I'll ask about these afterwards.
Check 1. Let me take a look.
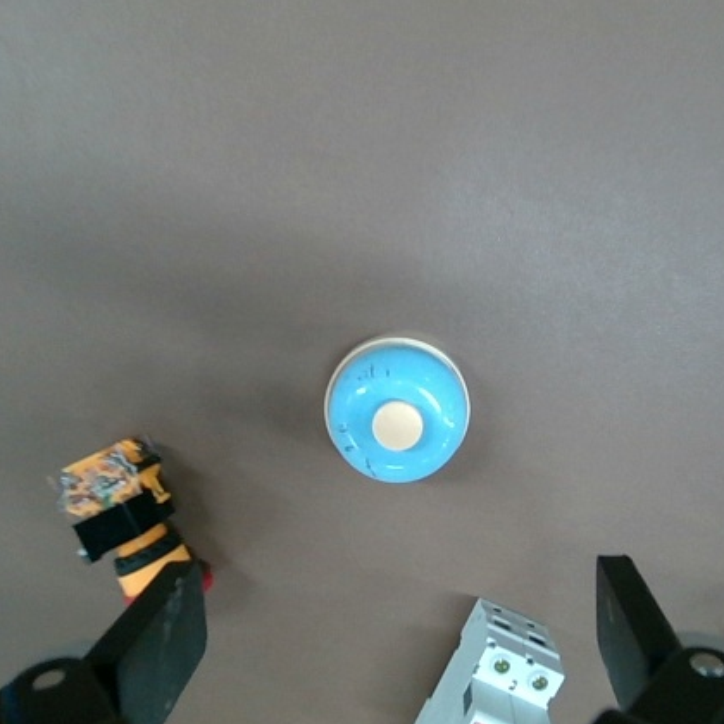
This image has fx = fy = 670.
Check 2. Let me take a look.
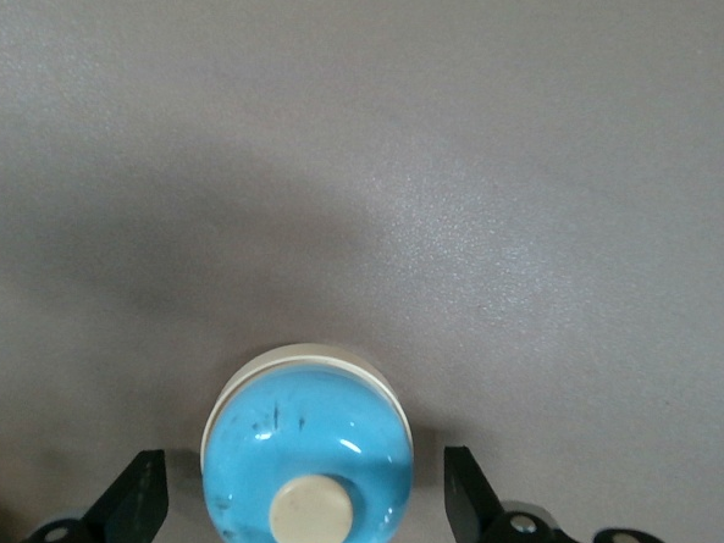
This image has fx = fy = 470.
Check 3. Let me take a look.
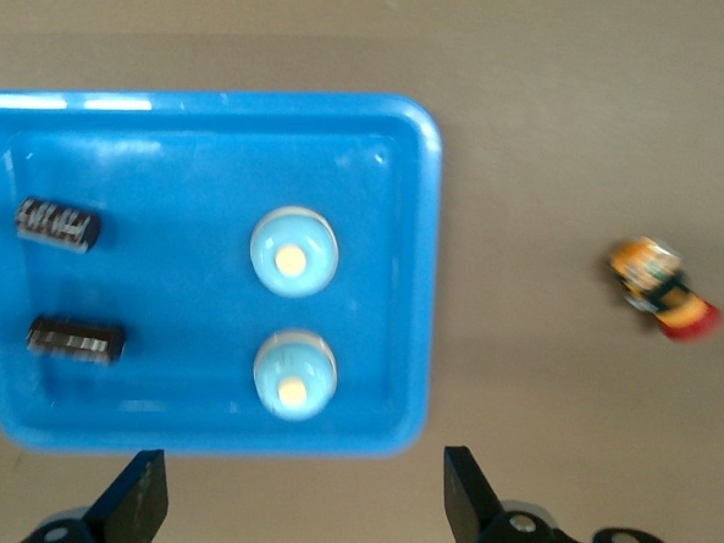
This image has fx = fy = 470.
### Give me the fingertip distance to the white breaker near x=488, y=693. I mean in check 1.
around 140 millimetres

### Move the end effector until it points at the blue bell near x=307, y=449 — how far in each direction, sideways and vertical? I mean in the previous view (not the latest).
3 millimetres right / 24 millimetres up

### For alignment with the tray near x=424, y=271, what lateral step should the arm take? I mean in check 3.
75 millimetres right

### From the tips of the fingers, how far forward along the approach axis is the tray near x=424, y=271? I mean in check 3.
around 180 millimetres

